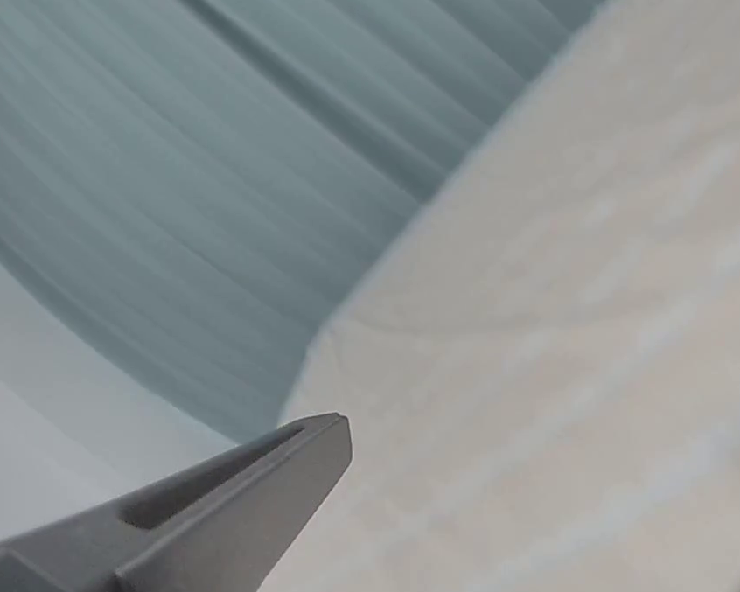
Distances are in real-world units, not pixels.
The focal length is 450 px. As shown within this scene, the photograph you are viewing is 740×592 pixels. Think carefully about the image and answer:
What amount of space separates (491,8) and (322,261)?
1031mm

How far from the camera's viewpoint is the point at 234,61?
133.1 centimetres

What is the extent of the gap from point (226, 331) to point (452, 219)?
58.19 inches

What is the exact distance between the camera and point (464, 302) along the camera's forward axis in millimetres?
518

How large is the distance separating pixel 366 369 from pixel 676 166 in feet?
1.871

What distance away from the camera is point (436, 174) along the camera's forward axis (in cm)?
138.8

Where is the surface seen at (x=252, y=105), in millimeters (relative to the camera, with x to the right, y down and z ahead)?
(-399, -573, 1403)

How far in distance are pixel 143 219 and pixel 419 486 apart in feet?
5.718

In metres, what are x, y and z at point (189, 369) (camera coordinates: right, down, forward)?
(-0.844, 0.351, 2.215)

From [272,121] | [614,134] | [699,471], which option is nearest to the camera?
[699,471]

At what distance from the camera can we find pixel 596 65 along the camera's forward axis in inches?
21.62

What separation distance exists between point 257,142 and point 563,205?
1271mm

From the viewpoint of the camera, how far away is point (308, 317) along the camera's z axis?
1877 millimetres

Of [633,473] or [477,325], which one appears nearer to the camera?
[633,473]

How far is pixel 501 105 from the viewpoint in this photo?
1214 millimetres

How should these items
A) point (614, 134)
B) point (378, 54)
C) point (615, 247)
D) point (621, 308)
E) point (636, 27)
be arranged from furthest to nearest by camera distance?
point (378, 54)
point (636, 27)
point (614, 134)
point (615, 247)
point (621, 308)

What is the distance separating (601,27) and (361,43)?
0.766m

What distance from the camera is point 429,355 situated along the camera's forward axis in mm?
526

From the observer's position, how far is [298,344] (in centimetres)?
198.2

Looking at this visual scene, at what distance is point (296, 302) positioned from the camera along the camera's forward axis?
1847mm

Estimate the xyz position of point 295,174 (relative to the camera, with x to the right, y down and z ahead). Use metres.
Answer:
(-0.256, -0.384, 1.505)

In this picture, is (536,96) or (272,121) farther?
(272,121)

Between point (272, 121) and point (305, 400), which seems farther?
point (272, 121)
